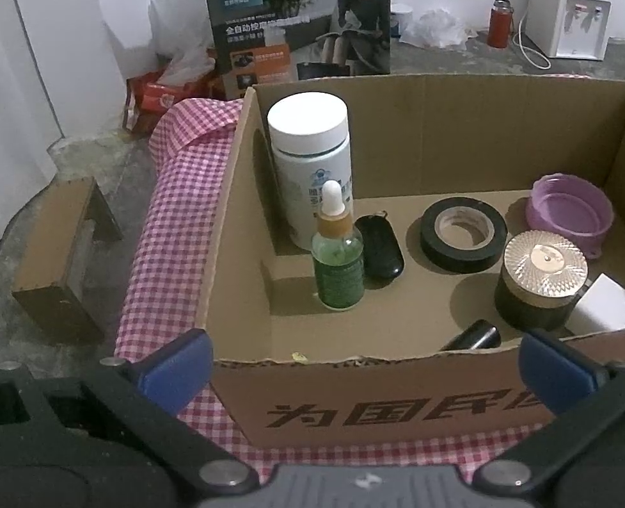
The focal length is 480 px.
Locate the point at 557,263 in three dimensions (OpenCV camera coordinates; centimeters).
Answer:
(15.7, 0.8, 28.0)

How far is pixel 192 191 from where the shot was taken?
41.6 centimetres

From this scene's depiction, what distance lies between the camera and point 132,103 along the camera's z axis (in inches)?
50.20

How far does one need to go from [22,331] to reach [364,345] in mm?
906

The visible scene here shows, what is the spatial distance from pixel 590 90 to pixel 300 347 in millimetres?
292

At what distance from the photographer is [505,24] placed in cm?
149.7

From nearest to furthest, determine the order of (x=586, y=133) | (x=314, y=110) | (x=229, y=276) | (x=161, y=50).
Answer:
(x=229, y=276), (x=314, y=110), (x=586, y=133), (x=161, y=50)

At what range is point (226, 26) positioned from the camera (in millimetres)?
1024

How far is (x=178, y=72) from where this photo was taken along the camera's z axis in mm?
1274

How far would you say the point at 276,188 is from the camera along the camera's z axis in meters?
0.37

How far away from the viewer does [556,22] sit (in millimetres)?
1395

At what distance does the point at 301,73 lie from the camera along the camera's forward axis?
1.15m

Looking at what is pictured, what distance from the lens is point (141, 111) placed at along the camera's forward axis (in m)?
1.25

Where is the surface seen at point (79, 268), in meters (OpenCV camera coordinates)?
(-0.449, 0.034, 0.843)

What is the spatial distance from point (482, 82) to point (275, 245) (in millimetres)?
196

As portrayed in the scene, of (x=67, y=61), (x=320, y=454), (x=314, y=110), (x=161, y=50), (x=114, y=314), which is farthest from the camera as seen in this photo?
(x=161, y=50)

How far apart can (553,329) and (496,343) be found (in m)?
0.05

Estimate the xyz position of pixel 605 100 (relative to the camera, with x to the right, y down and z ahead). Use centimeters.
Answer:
(23.3, -12.1, 31.7)

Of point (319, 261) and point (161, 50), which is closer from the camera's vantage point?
point (319, 261)

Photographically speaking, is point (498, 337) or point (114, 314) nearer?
point (498, 337)

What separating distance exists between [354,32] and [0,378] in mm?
1158

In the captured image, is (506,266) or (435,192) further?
(435,192)

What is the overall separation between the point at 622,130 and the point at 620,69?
1.54 metres
